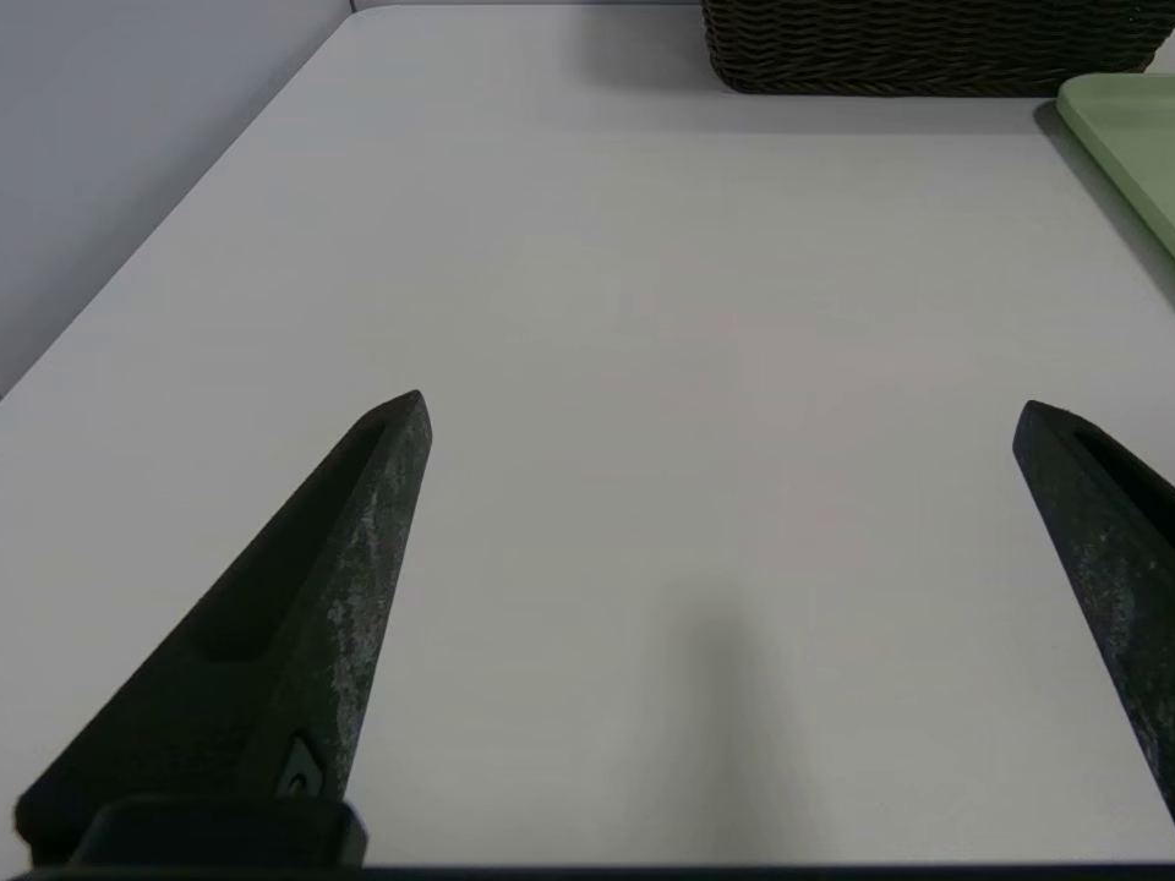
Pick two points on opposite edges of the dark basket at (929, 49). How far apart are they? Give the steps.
Real span ≈ 23.5 cm
Opposite edges: (708, 48), (1157, 48)
Apparent span = 1157 - 708 = 449 px
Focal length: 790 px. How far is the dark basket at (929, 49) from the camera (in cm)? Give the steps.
Distance from the camera = focal length * real span / apparent span = 790 * 23.5 / 449 = 41.3 cm
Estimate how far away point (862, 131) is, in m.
0.407
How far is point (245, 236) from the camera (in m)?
0.338
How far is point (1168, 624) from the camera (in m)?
0.085
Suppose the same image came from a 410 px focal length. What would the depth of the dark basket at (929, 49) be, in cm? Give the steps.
Distance from the camera = focal length * real span / apparent span = 410 * 23.5 / 449 = 21.5 cm
